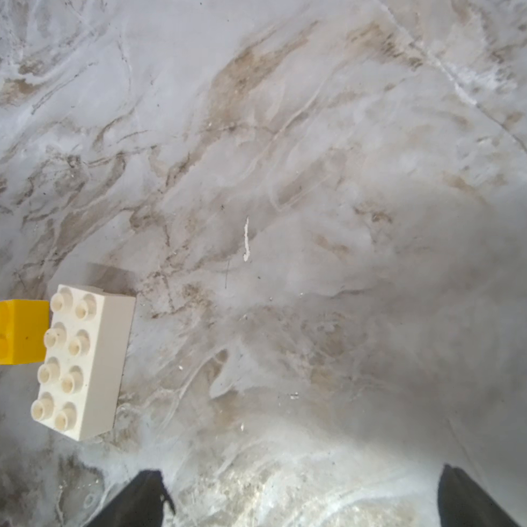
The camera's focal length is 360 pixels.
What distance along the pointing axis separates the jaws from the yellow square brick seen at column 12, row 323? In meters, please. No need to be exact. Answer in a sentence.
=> For the fingertips to be even with the yellow square brick seen at column 12, row 323, the arm must advance 0.10 m.
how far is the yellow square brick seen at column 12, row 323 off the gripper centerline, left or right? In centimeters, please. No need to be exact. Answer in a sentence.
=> I need to move sideways to line up with the yellow square brick seen at column 12, row 323, and the move is 15 cm to the left.
